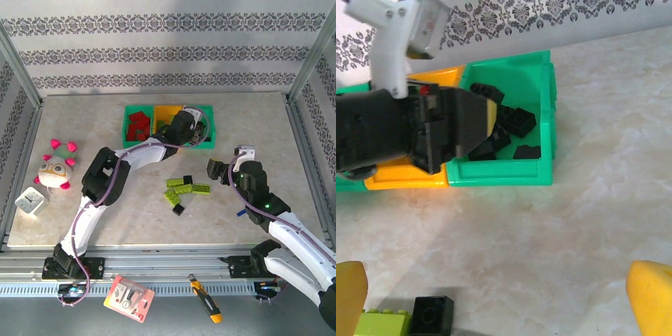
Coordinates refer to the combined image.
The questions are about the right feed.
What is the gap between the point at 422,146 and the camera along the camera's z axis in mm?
210

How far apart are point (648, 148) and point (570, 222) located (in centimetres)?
13.1

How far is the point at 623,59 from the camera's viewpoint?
0.441 metres

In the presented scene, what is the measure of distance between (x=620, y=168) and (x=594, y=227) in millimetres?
81

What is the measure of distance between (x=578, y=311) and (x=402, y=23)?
26.8cm

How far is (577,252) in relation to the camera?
0.269 metres

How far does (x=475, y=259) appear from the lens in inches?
11.42

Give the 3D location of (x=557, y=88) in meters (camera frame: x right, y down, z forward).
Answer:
(0.084, -0.125, 0.438)

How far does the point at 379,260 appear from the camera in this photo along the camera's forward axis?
12.52 inches

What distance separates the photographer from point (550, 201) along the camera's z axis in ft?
1.023

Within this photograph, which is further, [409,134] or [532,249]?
[532,249]

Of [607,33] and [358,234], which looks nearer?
[358,234]

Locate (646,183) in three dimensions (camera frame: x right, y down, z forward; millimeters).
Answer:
(152, 16, 297)

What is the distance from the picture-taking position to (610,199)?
0.973 ft

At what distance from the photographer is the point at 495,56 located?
1.818ft

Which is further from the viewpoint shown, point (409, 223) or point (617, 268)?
point (409, 223)

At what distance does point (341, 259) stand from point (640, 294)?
1.161ft

